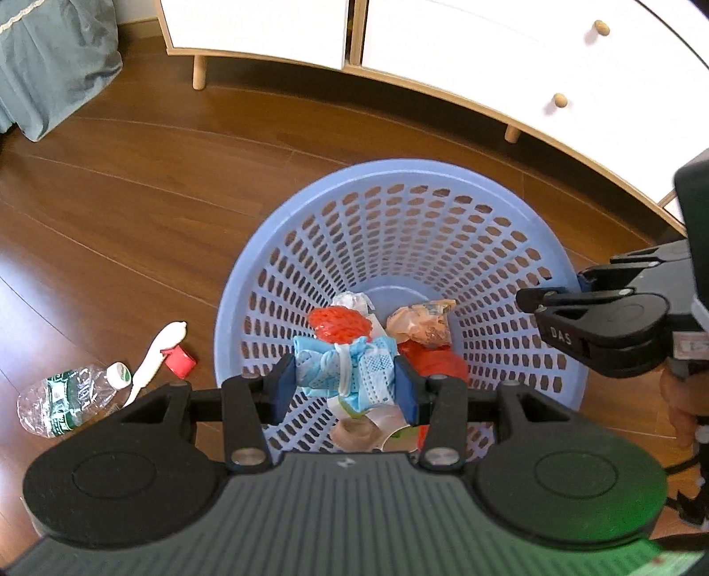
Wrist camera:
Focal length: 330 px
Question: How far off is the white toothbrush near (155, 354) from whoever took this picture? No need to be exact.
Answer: Approximately 36 centimetres.

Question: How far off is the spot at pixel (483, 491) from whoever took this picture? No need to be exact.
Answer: Approximately 5 centimetres.

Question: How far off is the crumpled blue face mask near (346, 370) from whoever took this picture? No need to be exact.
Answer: Approximately 15 centimetres.

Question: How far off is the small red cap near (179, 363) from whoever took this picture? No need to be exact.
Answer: Approximately 36 centimetres.

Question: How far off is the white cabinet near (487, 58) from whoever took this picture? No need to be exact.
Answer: Approximately 36 centimetres.

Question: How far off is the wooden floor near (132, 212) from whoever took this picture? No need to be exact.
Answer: Approximately 45 centimetres.

